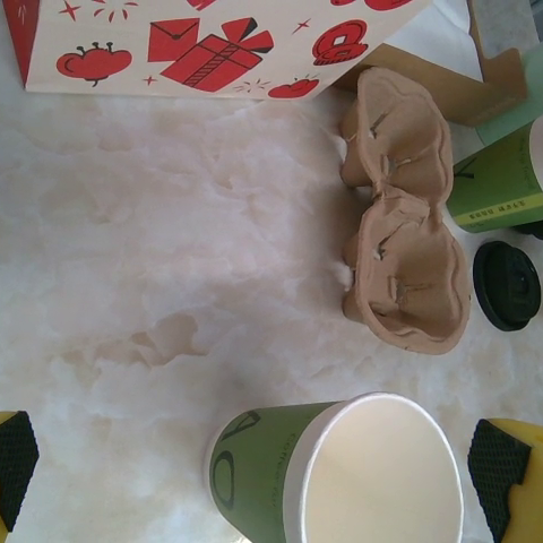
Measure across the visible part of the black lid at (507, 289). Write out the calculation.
Physical size ≈ 8.8 cm
Edge pixels: (492, 242), (521, 328)
Size in pixels = √((521 − 492)² + (328 − 242)²) = 91 px
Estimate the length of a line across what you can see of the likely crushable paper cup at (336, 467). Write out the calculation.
Physical size ≈ 12.2 cm
Edge pixels: (206, 467), (456, 467)
Size in pixels = 456 − 206 = 250 px
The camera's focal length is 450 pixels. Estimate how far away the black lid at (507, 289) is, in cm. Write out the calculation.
Distance from the camera = focal length × physical size / size in pixels = 450 × 8.8 / 91 = 43.5 cm
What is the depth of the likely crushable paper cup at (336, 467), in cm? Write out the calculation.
Distance from the camera = focal length × physical size / size in pixels = 450 × 12.2 / 250 = 22.0 cm
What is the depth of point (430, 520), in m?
0.195
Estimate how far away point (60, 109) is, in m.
0.249
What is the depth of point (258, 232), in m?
0.301
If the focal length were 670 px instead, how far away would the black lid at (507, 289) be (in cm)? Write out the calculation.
Distance from the camera = focal length × physical size / size in pixels = 670 × 8.8 / 91 = 64.8 cm
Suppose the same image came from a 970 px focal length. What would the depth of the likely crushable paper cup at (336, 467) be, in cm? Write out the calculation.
Distance from the camera = focal length × physical size / size in pixels = 970 × 12.2 / 250 = 47.3 cm
